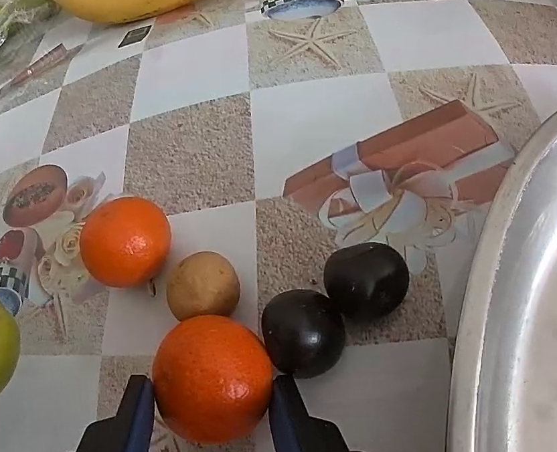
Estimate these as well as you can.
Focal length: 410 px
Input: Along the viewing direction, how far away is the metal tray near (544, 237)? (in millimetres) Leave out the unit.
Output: 120
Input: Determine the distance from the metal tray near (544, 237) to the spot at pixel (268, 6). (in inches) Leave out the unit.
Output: 7.6
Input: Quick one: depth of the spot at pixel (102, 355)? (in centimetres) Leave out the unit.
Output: 14.9
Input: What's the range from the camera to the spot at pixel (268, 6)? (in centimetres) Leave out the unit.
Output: 22.5
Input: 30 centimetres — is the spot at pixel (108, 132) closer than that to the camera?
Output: yep
